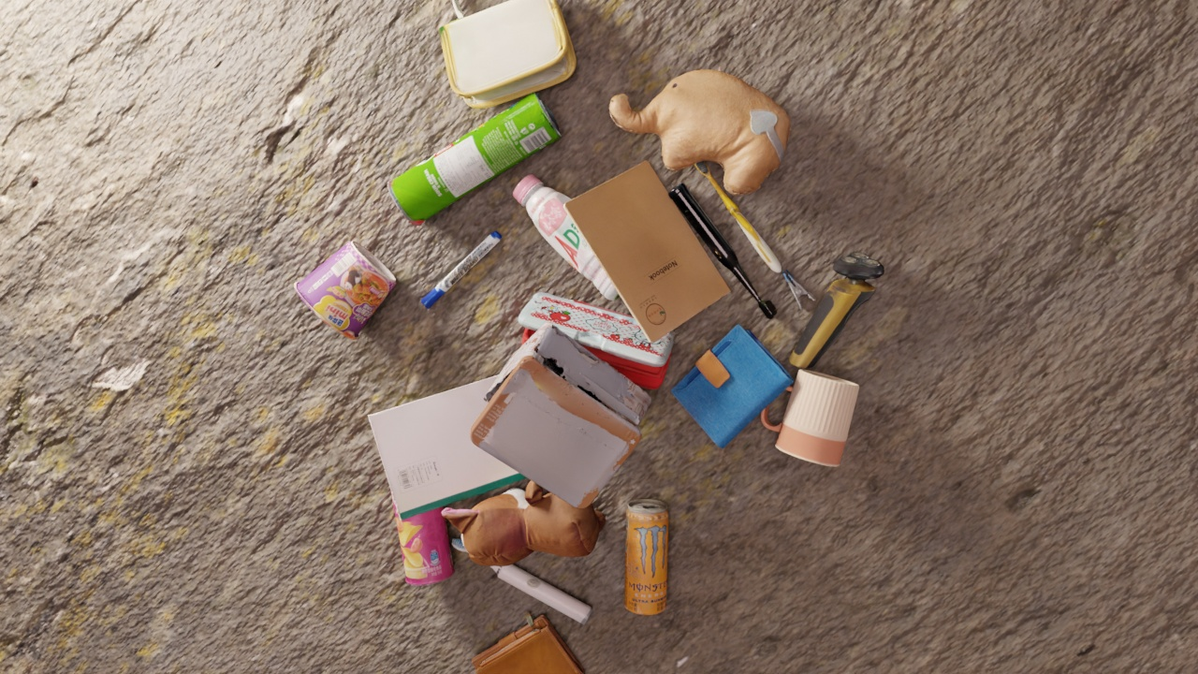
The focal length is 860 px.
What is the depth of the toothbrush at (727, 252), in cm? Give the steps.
Edge pixels: (674, 187), (771, 318)
Physical size across the view ≈ 21.4 cm
Apparent size = √((771 - 674)² + (318 - 187)²) = 163 px
Distance = focal length · physical size / apparent size = 860 · 21.4 / 163 = 112.9 cm
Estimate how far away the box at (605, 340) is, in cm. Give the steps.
Edge pixels: (521, 309), (668, 367)
Physical size across the view ≈ 20.8 cm
Apparent size = √((668 - 521)² + (367 - 309)²) = 158 px
Distance = focal length · physical size / apparent size = 860 · 20.8 / 158 = 113.2 cm
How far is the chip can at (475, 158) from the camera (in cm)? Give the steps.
Edge pixels: (398, 206), (550, 113)
Physical size across the view ≈ 23.6 cm
Apparent size = √((550 - 398)² + (206 - 113)²) = 178 px
Distance = focal length · physical size / apparent size = 860 · 23.6 / 178 = 114.0 cm
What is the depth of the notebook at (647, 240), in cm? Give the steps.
Edge pixels: (604, 181), (691, 317)
Physical size across the view ≈ 20.8 cm
Apparent size = √((691 - 604)² + (317 - 181)²) = 161 px
Distance = focal length · physical size / apparent size = 860 · 20.8 / 161 = 111.1 cm
